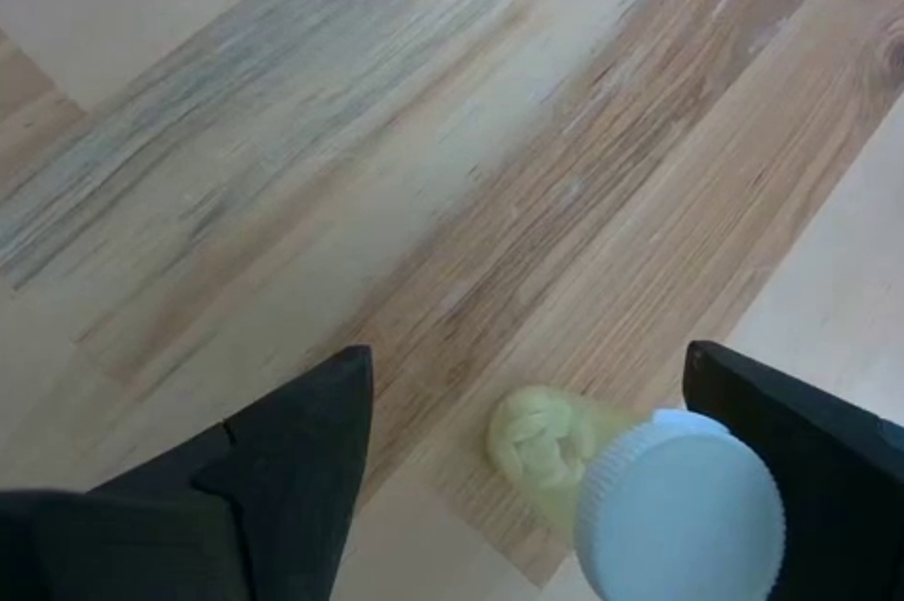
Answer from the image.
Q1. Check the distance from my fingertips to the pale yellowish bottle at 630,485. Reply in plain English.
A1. The distance from the fingertips to the pale yellowish bottle at 630,485 is 4.6cm.

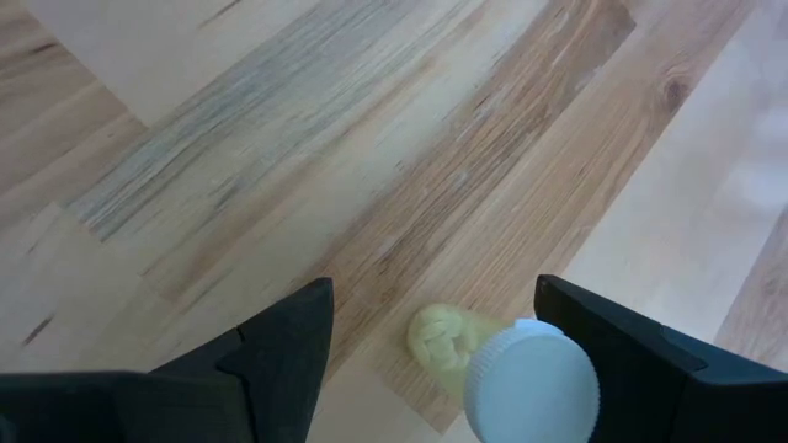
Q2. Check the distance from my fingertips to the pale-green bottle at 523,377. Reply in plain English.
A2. The distance from the fingertips to the pale-green bottle at 523,377 is 4.8cm.

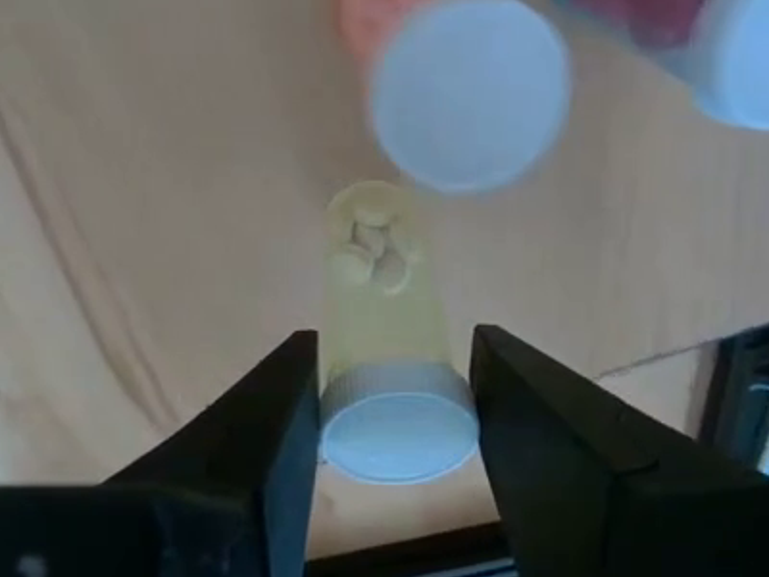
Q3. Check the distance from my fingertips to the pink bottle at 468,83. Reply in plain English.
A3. The distance from the fingertips to the pink bottle at 468,83 is 5.0cm.

